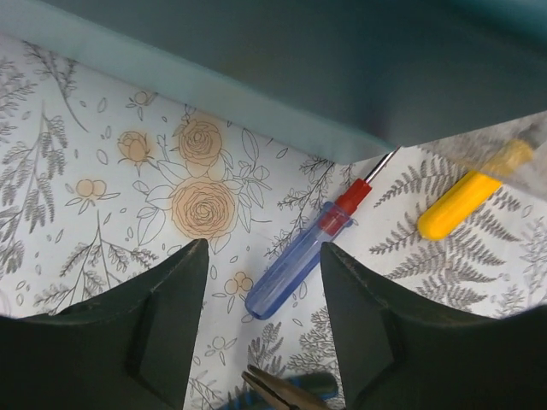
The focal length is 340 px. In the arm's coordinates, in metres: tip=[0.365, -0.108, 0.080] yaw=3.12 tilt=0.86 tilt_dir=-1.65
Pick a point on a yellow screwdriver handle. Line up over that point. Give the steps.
Yellow screwdriver handle: pixel (475, 187)
Spot straight below the gripper: (258, 235)
Error right in the picture: about 0.129 m
Error up in the picture: about 0.030 m
Picture right, in the arm's axes = (cos(yaw), sin(yaw)) = (cos(3.12), sin(3.12)) = (-1.000, 0.022)
Picture up, in the arm's axes = (-sin(yaw), cos(yaw)) = (-0.022, -1.000)
Move = error right * picture right + error up * picture up = 0.129 * (-1.000, 0.022) + 0.030 * (-0.022, -1.000) = (-0.130, -0.027) m
Target = tip + move = (0.365, -0.108) + (-0.130, -0.027) = (0.235, -0.135) m
Length of the move = sqrt((-0.130)^2 + (-0.027)^2) = 0.133 m
Lined up already (within 0.02 m)? 0.133 >= 0.02, so no
